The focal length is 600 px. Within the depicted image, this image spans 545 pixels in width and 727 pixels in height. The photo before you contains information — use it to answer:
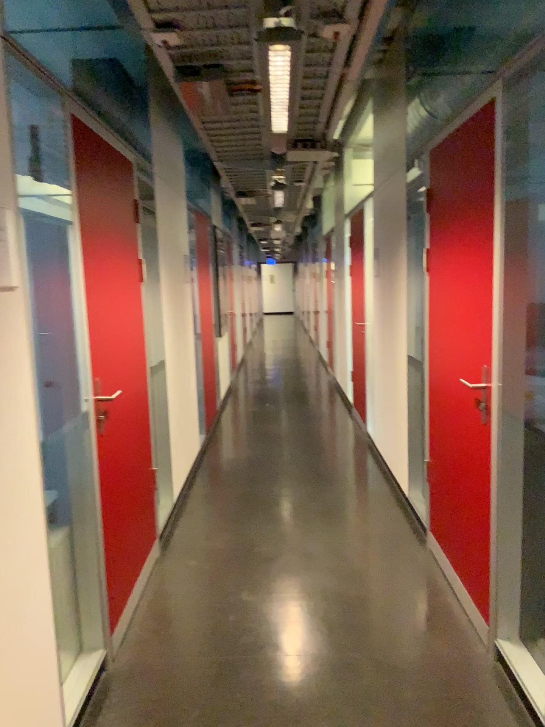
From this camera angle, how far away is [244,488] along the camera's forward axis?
4.36 metres

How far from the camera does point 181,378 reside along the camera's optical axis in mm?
4465

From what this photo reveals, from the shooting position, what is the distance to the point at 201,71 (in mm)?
2373

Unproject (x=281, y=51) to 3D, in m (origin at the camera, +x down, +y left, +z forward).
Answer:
(-1.10, -0.04, 2.18)

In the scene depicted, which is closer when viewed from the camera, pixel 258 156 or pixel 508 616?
pixel 508 616

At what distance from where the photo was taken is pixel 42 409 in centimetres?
217

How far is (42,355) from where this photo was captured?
7.07 ft

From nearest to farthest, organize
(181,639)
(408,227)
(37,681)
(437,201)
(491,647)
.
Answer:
(37,681), (491,647), (181,639), (437,201), (408,227)

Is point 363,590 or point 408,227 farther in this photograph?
point 408,227

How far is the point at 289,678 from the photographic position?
2.25 metres

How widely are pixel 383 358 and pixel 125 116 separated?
225cm

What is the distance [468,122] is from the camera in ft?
7.81

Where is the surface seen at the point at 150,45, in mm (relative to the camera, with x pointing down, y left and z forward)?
(-1157, 451, 2246)

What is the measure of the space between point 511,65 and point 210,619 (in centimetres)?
249

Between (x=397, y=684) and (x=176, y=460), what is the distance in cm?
231

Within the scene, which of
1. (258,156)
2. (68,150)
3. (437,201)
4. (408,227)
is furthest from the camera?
(258,156)

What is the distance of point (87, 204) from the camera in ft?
7.64

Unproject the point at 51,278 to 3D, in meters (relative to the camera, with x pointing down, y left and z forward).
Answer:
(-0.27, 0.78, 2.13)

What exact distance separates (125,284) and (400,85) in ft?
7.30

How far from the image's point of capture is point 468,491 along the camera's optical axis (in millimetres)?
2580

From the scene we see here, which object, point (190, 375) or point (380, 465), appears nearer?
point (380, 465)

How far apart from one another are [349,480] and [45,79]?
3293 millimetres

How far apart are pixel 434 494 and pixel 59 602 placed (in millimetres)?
1828
